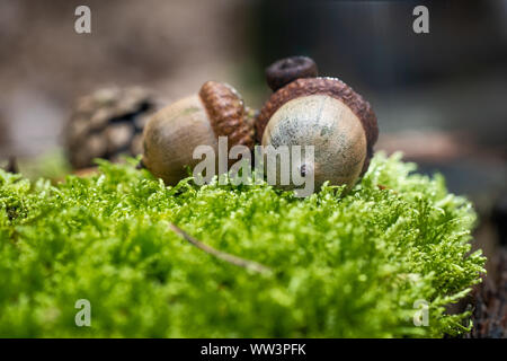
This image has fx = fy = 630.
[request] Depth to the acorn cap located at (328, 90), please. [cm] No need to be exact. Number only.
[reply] 10
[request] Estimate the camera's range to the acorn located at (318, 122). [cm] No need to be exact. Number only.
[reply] 9
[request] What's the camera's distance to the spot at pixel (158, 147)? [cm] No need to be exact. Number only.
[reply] 10
